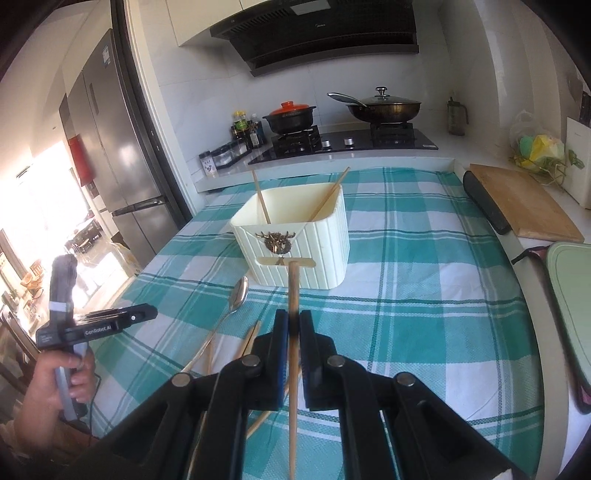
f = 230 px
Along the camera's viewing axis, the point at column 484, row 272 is 10.9 in out.
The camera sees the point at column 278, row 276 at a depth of 14.4 in.
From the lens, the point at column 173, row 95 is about 28.3 in away.
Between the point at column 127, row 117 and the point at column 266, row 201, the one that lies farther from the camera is the point at column 127, row 117.
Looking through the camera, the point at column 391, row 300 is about 12.0 in away.
